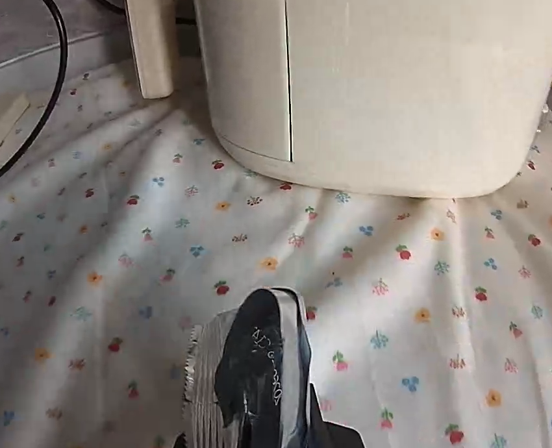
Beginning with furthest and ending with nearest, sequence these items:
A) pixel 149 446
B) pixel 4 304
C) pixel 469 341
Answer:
pixel 4 304 → pixel 469 341 → pixel 149 446

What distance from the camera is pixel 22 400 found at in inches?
5.48

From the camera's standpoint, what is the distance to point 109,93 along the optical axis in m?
0.325

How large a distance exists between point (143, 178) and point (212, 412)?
177 mm

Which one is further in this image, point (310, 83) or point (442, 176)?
point (442, 176)

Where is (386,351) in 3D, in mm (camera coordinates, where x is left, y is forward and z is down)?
(-47, 157, 52)

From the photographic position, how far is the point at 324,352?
15.6 centimetres

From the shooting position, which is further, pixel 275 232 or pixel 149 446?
pixel 275 232

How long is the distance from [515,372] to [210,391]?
137 millimetres

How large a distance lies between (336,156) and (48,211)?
18.6 centimetres

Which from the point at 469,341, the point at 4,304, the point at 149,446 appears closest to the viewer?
the point at 149,446

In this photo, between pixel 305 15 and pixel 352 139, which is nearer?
pixel 305 15

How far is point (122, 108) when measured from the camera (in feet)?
1.037

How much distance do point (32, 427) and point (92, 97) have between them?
0.937ft

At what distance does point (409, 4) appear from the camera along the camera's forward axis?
13.8 centimetres

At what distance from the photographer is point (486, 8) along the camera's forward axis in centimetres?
13.3

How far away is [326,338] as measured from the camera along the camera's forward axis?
0.524ft

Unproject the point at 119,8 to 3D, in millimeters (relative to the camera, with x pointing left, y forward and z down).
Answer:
(155, 348, -231)

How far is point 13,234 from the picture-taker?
0.738 feet

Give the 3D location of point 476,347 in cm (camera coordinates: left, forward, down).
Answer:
(-9.0, 15.6, 5.1)

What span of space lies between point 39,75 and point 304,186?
1.152 feet

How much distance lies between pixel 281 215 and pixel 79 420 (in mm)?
142

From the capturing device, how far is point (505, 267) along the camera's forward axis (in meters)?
0.185
